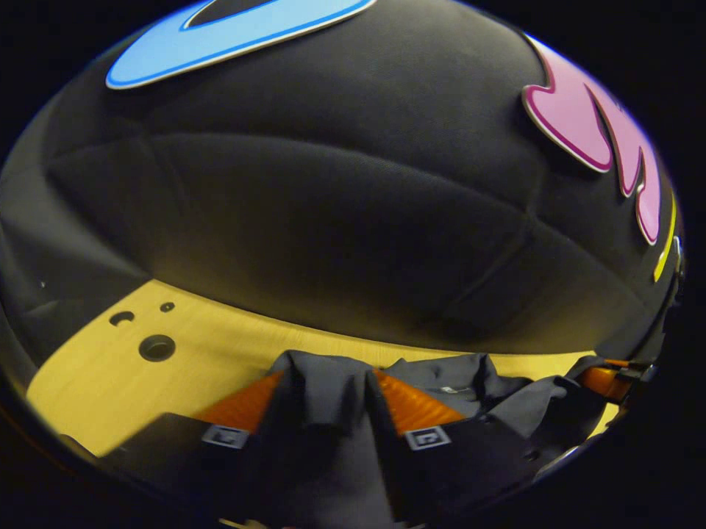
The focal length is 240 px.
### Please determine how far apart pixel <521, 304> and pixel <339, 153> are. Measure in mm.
Approx. 258 mm

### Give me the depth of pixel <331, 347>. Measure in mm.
Approx. 306 mm

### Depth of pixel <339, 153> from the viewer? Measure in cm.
Approx. 14.7 cm

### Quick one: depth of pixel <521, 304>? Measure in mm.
Approx. 219 mm

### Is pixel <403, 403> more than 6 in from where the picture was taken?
No

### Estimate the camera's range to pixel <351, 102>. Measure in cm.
Approx. 12.1 cm

